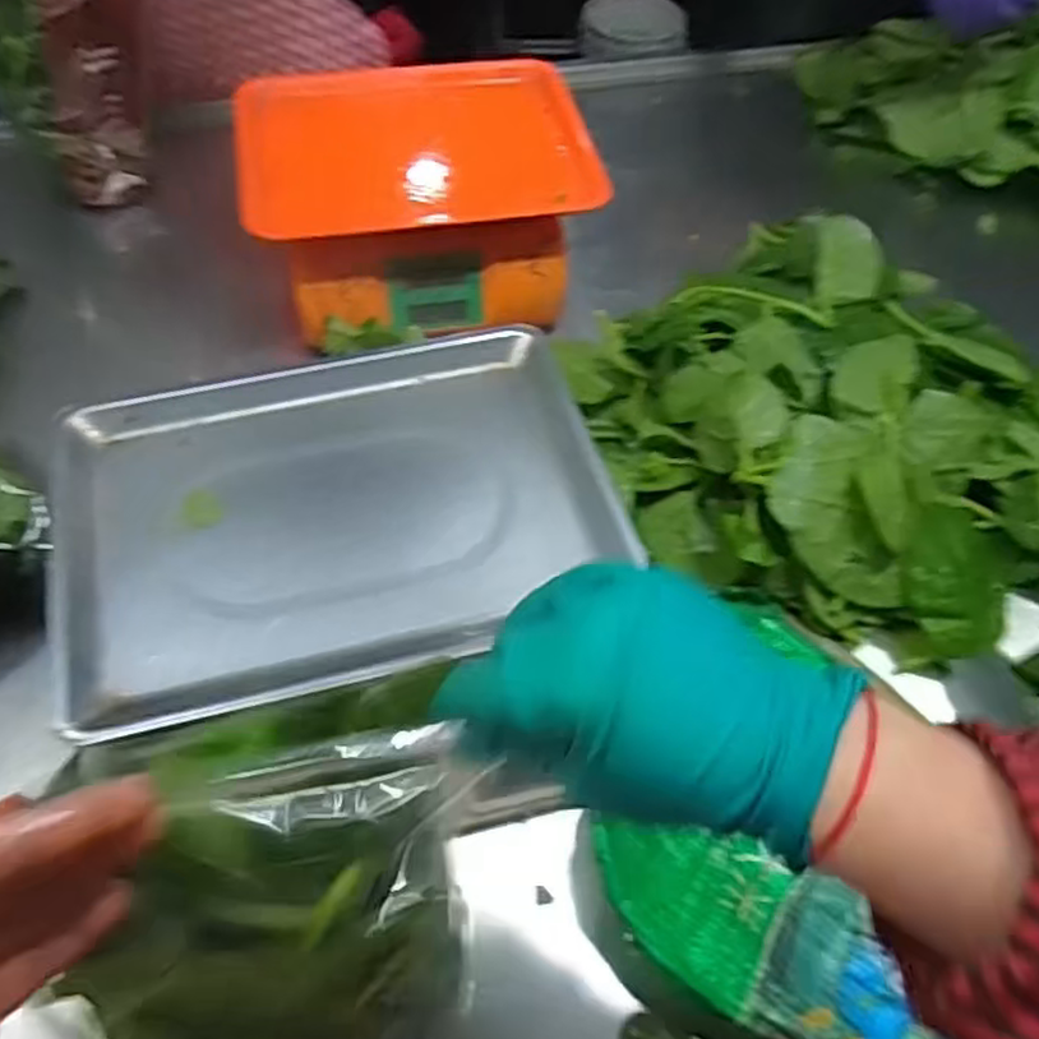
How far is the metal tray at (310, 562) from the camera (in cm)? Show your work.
Edge pixels: (47, 607), (611, 479)
Real size ≈ 36.5 cm
Apparent size = sqrt((611 - 47)^2 + (607 - 479)^2) = 578 px
Focal length ≈ 850 px
Distance = focal length * real size / apparent size = 850 * 36.5 / 578 = 53.7 cm
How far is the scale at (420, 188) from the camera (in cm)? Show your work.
Edge pixels: (236, 200), (611, 200)
Real size ≈ 32.8 cm
Apparent size = 611 - 236 = 375 px
Distance = focal length * real size / apparent size = 850 * 32.8 / 375 = 74.3 cm
